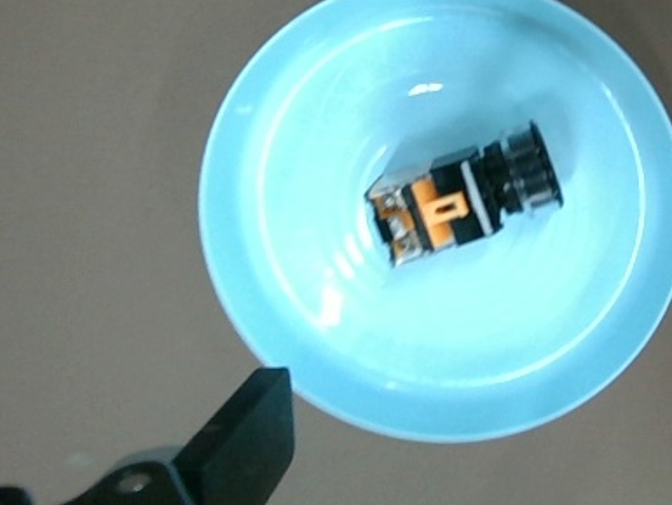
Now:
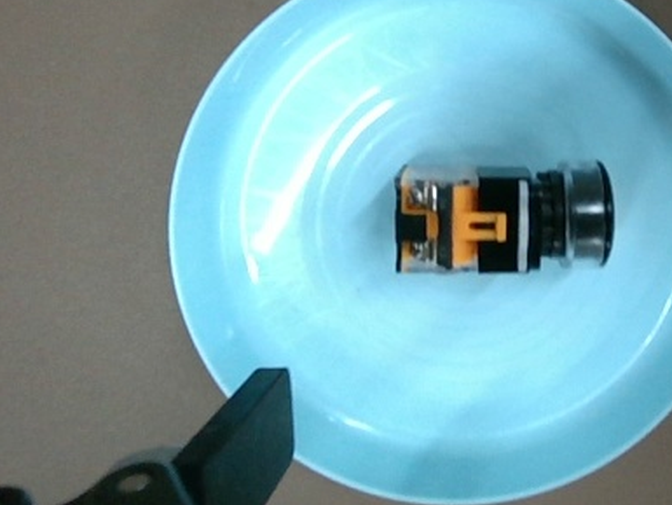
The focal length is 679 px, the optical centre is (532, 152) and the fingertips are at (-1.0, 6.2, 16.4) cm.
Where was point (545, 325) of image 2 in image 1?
[538, 272]
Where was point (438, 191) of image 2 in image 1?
[402, 192]
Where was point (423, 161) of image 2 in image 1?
[395, 165]
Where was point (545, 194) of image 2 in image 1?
[491, 164]
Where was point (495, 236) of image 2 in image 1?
[458, 213]
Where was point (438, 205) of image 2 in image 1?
[406, 203]
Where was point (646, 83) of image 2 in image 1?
[560, 43]
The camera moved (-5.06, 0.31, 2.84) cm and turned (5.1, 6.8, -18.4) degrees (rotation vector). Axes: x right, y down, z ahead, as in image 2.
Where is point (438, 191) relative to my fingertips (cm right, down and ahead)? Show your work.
Match in image 1: (402, 192)
Lens distortion: small
Without the rotation = (402, 192) rotated by (-5.1, -6.8, 18.4) degrees = (300, 196)
Parallax in x = 300 - 438 = -138 px
Pixels from centre = 300 - 532 = -232 px
Depth = (focal length * move right - pixels from centre * move ahead) / parallax = (679 * (-5.06) - (-232) * 2.84) / (-138) = (-3435.74 - (-658.88)) / (-138) = -2776.86 / (-138) = 20.1 cm
Right of the camera = (x - centre x) * depth / focal length = (438 - 532) * 20.1 / 679 = -2.8 cm
Down from the camera = (y - centre y) * depth / focal length = (191 - 152) * 20.1 / 679 = 1.2 cm
Offset = (right, down, depth) - fingertips = (-2.8, 1.2, 20.1) - (-1.0, 6.2, 16.4) = (-1.8, -5.0, 3.7) cm
Is that point where the fingertips would close? no
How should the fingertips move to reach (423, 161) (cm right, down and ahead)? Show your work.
Match in image 1: (395, 165)
Lens distortion: small
Without the rotation = (395, 165) rotated by (-5.1, -6.8, 18.4) degrees = (303, 167)
Parallax in x = 303 - 423 = -120 px
Pixels from centre = 303 - 532 = -229 px
Depth = (focal length * move right - pixels from centre * move ahead) / parallax = (679 * (-5.06) - (-229) * 2.84) / (-120) = (-3435.74 - (-650.36)) / (-120) = -2785.38 / (-120) = 23.2 cm
Right of the camera = (x - centre x) * depth / focal length = (423 - 532) * 23.2 / 679 = -3.7 cm
Down from the camera = (y - centre y) * depth / focal length = (161 - 152) * 23.2 / 679 = 0.3 cm
Offset = (right, down, depth) - fingertips = (-3.7, 0.3, 23.2) - (-1.0, 6.2, 16.4) = (-2.7, -5.9, 6.8) cm
Is that point where the fingertips would close? no
